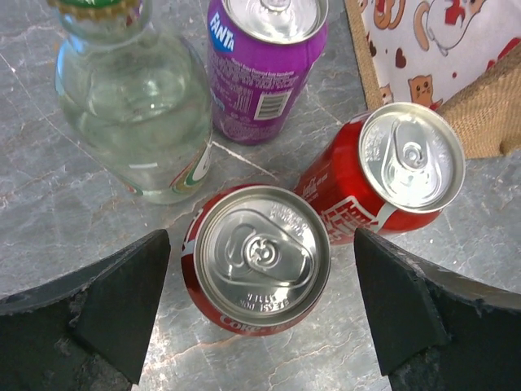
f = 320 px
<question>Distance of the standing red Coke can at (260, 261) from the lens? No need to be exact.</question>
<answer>It's 12 centimetres away.</answer>
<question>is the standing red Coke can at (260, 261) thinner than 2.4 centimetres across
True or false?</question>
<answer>false</answer>
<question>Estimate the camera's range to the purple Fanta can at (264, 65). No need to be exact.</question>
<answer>It's 16 centimetres away.</answer>
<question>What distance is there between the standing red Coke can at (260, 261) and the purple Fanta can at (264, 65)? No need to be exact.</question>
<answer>About 10 centimetres.</answer>
